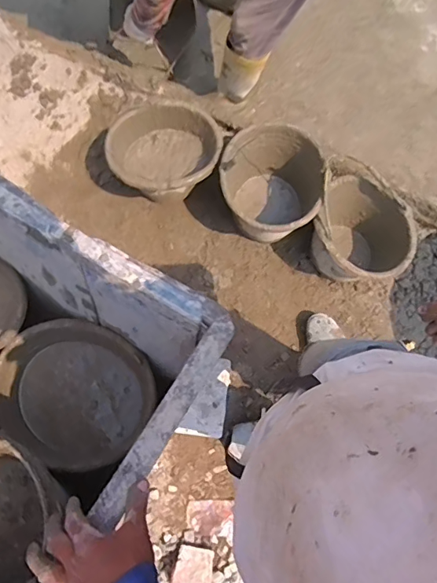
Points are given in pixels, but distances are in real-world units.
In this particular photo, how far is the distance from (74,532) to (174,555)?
0.808 metres

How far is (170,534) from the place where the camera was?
1.188m

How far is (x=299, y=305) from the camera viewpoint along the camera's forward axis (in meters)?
1.381

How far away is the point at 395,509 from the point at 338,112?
5.321 feet

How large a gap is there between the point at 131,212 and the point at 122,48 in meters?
0.635

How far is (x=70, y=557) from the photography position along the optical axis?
1.551 ft

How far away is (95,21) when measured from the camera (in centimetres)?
175.6

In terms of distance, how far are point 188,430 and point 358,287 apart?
666 mm

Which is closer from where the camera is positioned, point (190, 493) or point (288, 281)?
point (190, 493)

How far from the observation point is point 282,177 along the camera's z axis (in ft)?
4.478

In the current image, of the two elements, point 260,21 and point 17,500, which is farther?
point 260,21

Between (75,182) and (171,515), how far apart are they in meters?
1.015

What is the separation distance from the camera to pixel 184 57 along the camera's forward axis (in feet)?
5.220

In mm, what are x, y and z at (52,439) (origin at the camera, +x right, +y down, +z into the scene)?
(-342, 305, 926)

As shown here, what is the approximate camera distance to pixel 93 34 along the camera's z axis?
1.780m

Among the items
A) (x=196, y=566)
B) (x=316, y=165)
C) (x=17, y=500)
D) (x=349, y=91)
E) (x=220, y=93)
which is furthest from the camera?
(x=349, y=91)

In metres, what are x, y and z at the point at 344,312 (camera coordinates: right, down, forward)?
(0.383, 0.064, 1.383)

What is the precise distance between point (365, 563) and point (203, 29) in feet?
5.854

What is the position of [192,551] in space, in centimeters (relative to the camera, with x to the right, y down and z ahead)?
(-6.5, 66.9, 114.8)

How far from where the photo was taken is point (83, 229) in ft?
4.527

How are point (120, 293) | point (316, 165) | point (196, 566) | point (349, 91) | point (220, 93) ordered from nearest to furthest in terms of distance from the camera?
point (120, 293)
point (196, 566)
point (316, 165)
point (220, 93)
point (349, 91)

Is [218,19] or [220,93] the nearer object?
[220,93]

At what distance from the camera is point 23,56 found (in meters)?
1.419
